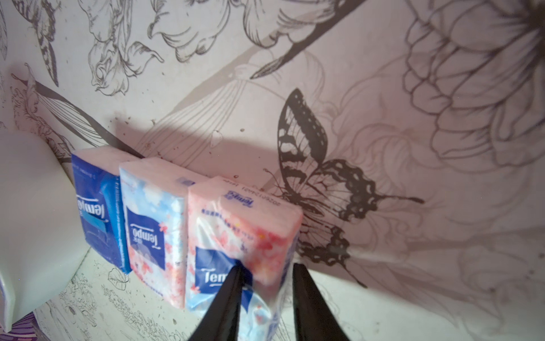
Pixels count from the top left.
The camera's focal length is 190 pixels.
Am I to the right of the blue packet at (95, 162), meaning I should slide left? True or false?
true
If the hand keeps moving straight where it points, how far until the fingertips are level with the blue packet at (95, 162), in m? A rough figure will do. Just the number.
0.05
